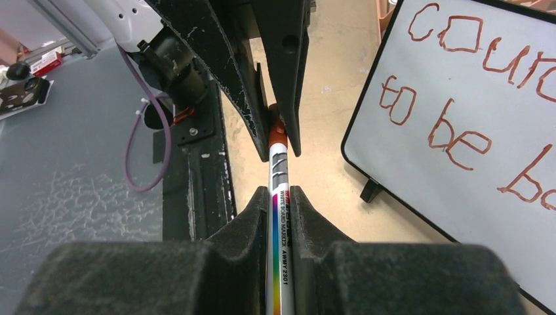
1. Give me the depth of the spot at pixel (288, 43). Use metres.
0.124 metres.
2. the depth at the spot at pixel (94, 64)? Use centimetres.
Somewhere near 65.6 centimetres.
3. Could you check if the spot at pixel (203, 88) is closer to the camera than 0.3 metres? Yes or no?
No.
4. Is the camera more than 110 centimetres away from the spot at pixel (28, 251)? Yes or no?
No.
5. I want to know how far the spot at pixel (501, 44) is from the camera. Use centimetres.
22.3 centimetres.
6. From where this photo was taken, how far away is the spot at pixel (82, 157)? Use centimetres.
It's roughly 52.7 centimetres from the lens.
